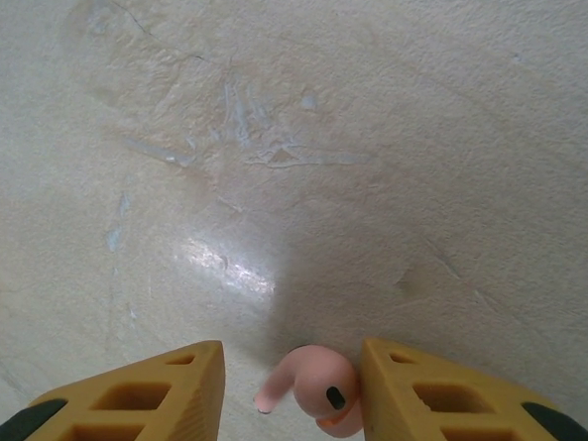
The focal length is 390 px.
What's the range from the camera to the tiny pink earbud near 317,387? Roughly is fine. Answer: 9 centimeters
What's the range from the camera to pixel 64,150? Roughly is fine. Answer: 12 centimeters
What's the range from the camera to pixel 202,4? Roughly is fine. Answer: 10 centimeters
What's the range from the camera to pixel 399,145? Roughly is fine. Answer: 9 centimeters
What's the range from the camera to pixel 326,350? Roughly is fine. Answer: 10 centimeters
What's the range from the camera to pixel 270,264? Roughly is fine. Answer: 10 centimeters
